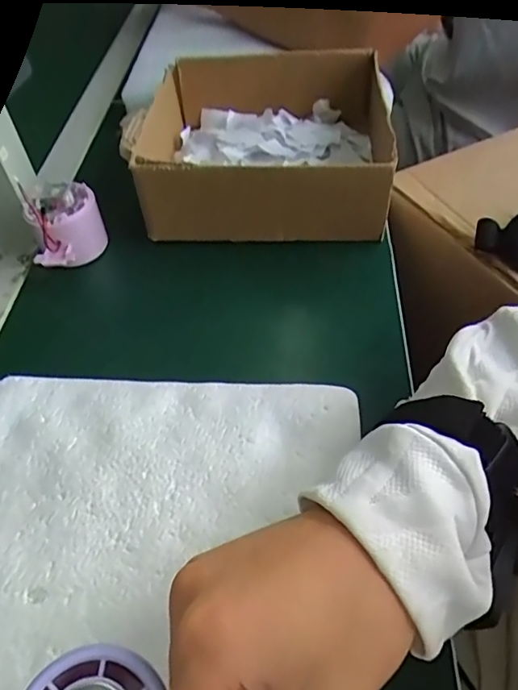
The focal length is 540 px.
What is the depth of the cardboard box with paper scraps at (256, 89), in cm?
49.6
